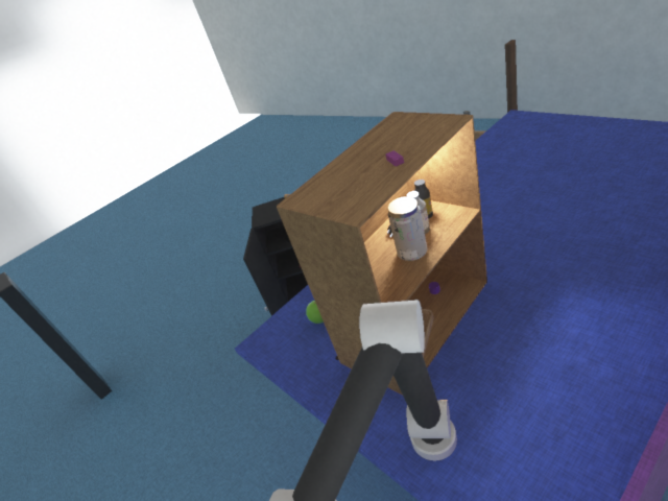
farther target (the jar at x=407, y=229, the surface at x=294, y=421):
the surface at x=294, y=421
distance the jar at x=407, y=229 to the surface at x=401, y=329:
0.48 m
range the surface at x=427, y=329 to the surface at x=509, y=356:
0.24 m
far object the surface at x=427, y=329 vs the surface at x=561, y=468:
the surface at x=427, y=329
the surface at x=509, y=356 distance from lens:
1.23 m
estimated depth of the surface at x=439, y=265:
1.55 m
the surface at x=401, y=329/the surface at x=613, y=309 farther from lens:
the surface at x=613, y=309
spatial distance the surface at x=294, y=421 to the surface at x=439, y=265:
1.24 m
